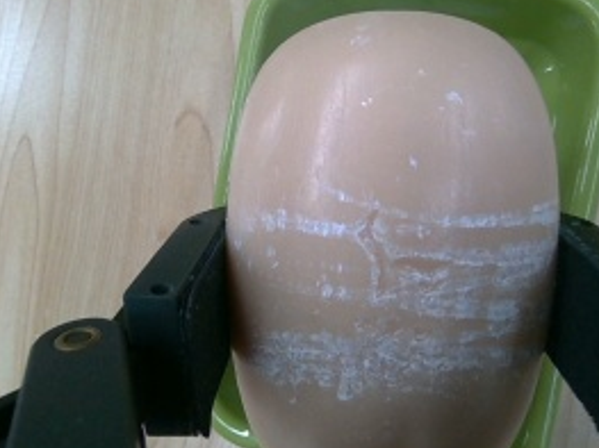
Which one is closer up, point [531, 178] or the green soap dish at [597, 67]? Tell me briefly. Answer: Point [531, 178], I think.
Can you tell how far point [417, 19] is from the camera? In cm, please. Tell me briefly. Answer: Looks like 8.3 cm.
Does point [383, 21] sit beyond the 20 cm mark from the camera? Answer: No.
